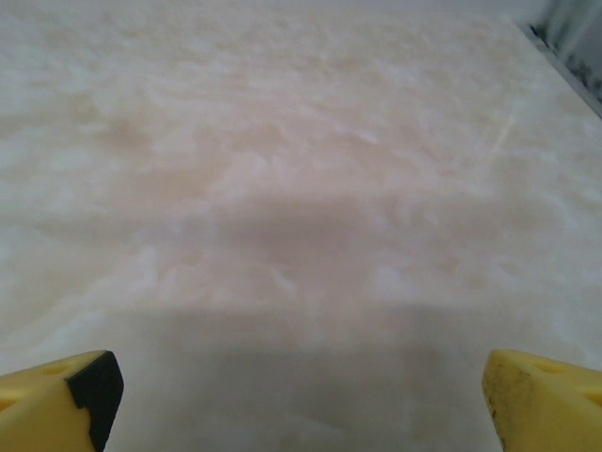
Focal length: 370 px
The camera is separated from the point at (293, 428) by 13.2 cm.
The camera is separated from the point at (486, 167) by 23.2 cm.
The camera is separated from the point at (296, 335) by 15.4 cm.
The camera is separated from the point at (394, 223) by 19.7 cm.
